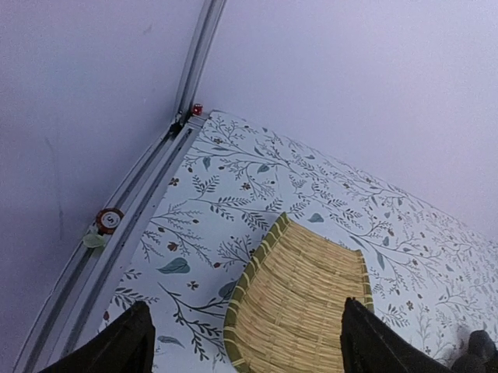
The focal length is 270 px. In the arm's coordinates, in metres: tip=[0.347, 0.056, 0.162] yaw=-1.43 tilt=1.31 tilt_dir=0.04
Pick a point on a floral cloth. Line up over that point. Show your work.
Floral cloth: at (243, 174)
Where the gripper would land: (185, 367)
Error right in the image: about 0.048 m
Error up in the image: about 0.279 m
Image right, in the arm's axes = (cos(yaw), sin(yaw)) = (cos(-1.43), sin(-1.43)) = (0.140, -0.990)
Image up, in the arm's axes = (-sin(yaw), cos(yaw)) = (0.990, 0.140)
Move = error right * image right + error up * image up = 0.048 * (0.140, -0.990) + 0.279 * (0.990, 0.140) = (0.283, -0.008) m
Goal = tip + move = (0.347, 0.056) + (0.283, -0.008) = (0.630, 0.048) m
Distance to move = sqrt(0.283^2 + (-0.008)^2) = 0.283 m
Lined up before the move (within 0.02 m)? 0.283 >= 0.02, so no
